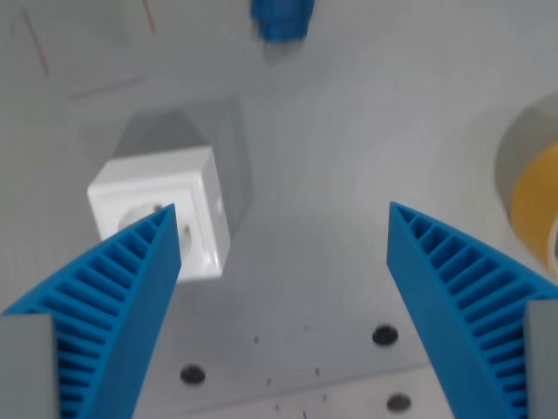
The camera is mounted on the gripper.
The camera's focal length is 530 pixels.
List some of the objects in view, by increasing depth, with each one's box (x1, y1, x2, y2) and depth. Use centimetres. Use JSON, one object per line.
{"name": "white power socket", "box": [87, 146, 230, 281], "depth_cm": 27.4}
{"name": "yellow tape roll", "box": [510, 142, 558, 281], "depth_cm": 30.6}

